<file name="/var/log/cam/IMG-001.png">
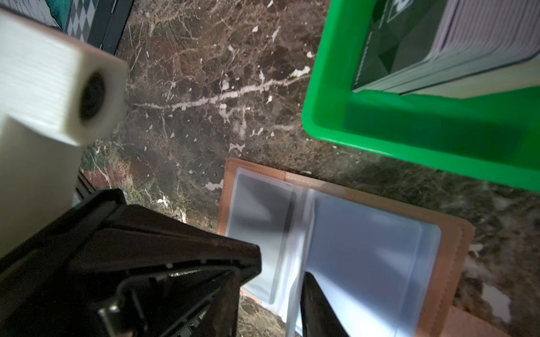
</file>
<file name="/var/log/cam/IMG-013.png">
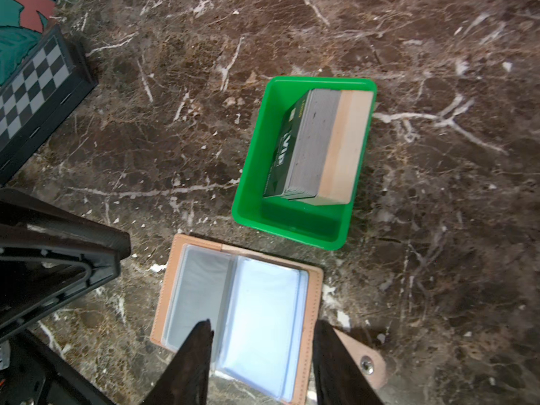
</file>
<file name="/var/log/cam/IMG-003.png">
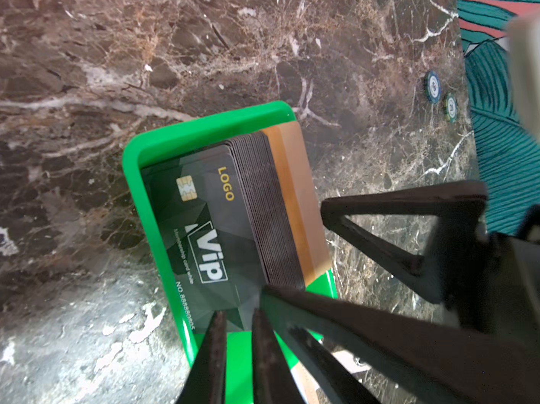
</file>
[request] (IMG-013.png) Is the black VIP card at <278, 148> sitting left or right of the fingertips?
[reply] Right
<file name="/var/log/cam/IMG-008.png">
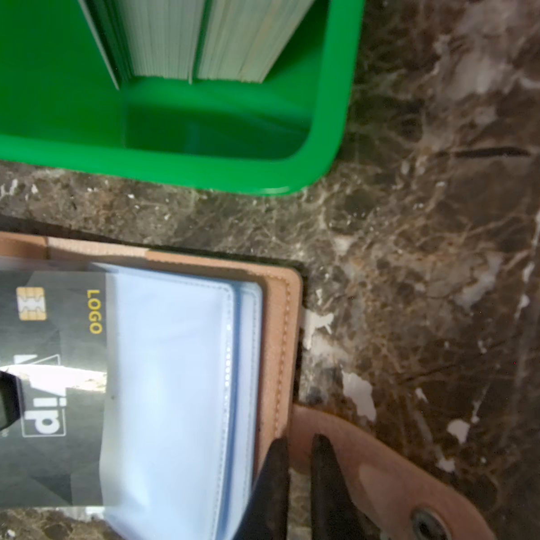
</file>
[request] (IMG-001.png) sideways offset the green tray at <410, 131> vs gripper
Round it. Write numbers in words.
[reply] Eight centimetres right
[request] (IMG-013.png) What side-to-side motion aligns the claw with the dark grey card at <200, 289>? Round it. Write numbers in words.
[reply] Five centimetres left
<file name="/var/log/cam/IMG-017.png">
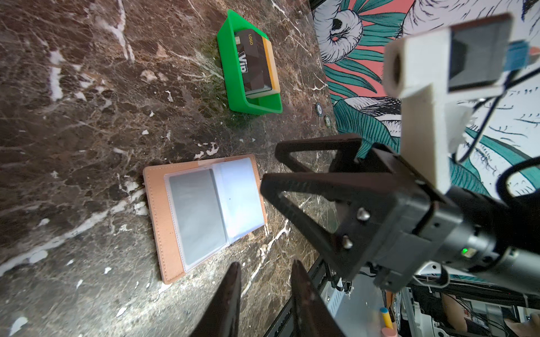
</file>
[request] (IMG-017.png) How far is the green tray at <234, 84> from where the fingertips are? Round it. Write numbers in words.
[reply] Twenty-three centimetres
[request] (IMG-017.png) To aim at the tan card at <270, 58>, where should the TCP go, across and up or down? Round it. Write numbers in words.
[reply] One centimetre right / nine centimetres up
